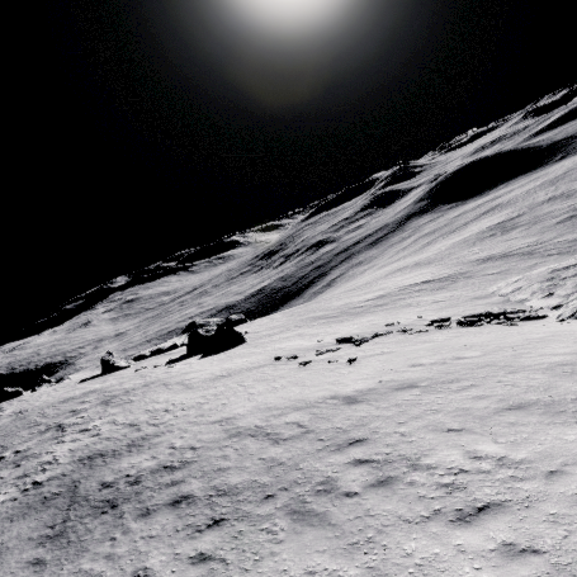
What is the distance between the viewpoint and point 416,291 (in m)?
45.6

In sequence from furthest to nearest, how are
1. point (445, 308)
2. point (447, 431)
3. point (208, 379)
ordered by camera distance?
1. point (445, 308)
2. point (208, 379)
3. point (447, 431)

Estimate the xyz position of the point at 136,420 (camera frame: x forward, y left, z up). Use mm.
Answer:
(19690, 7746, -6777)

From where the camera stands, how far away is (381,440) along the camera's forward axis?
412 inches

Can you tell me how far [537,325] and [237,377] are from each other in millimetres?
15691

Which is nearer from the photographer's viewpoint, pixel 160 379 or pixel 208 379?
pixel 208 379

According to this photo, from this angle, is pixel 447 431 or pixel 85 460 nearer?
pixel 447 431

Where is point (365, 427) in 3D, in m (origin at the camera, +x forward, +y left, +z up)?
(11.47, -2.15, -4.01)

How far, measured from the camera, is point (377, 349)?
865 inches

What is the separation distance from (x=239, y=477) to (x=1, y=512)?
35.3 feet

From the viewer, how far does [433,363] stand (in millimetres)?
16299

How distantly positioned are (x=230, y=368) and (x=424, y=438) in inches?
715

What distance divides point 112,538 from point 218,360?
855 inches

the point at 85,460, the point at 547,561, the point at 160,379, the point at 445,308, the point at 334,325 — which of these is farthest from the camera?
the point at 334,325

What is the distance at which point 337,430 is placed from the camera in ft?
38.9

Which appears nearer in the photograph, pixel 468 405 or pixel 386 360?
pixel 468 405

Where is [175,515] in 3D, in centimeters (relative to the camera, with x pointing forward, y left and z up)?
(1006, 295, -596)

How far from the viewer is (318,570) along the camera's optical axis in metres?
6.79

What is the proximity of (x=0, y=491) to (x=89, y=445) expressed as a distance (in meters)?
3.98

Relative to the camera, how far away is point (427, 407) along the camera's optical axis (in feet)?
38.4

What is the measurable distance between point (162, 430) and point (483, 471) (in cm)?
1299

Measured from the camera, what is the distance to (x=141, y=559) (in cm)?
872

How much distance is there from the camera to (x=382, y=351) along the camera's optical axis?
20800 mm
